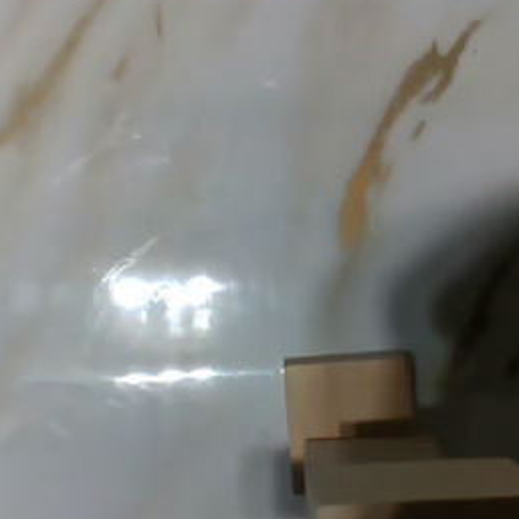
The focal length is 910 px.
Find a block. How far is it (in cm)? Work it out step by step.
Location: (350, 390)
Opposite edges: (289, 425), (412, 417)
Size in the image = √((412 − 289)² + (425 − 417)²) = 123 px
Actual size ≈ 4.4 cm
Depth = focal length × actual size ÷ size in the image = 910 × 4.4 ÷ 123 = 32.6 cm
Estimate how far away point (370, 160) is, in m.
0.391
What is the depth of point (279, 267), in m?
0.392
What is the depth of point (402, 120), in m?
0.390
